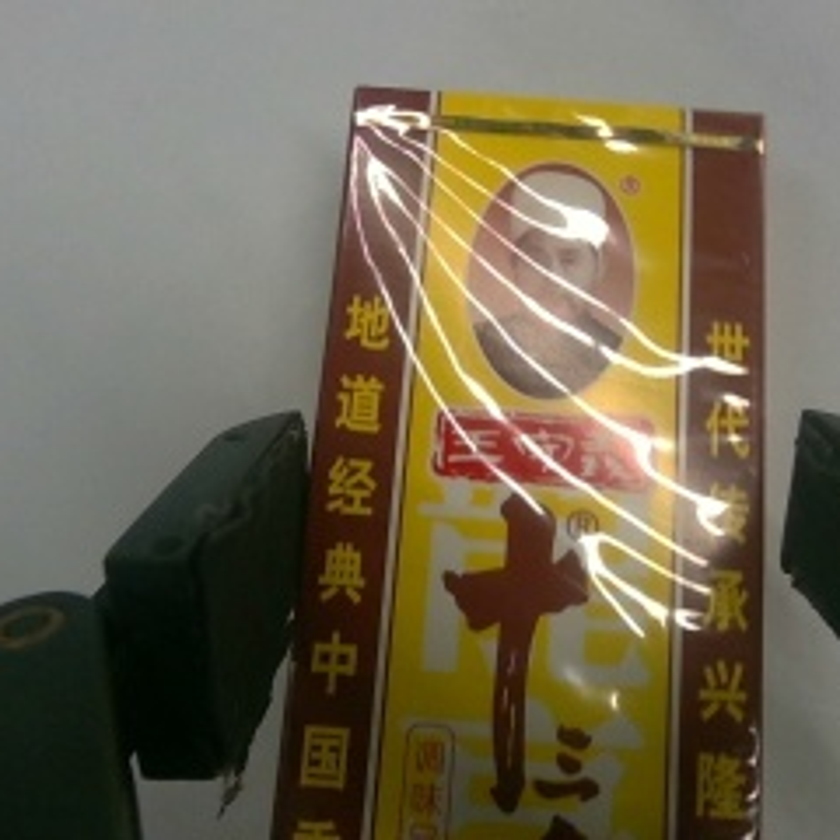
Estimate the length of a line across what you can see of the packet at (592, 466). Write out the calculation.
Actual size ≈ 5.1 cm
Endpoints: (314, 463), (762, 469)
Size in pixels = √((762 - 314)² + (469 - 463)²) = 448 px
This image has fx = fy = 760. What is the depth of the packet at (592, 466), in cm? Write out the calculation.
Distance from the camera = focal length · actual size / size in pixels = 760 · 5.1 / 448 = 8.7 cm
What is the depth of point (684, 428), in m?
0.10
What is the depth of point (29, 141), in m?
0.14
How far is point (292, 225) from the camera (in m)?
0.13
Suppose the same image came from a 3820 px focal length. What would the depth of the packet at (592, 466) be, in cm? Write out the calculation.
Distance from the camera = focal length · actual size / size in pixels = 3820 · 5.1 / 448 = 43.5 cm
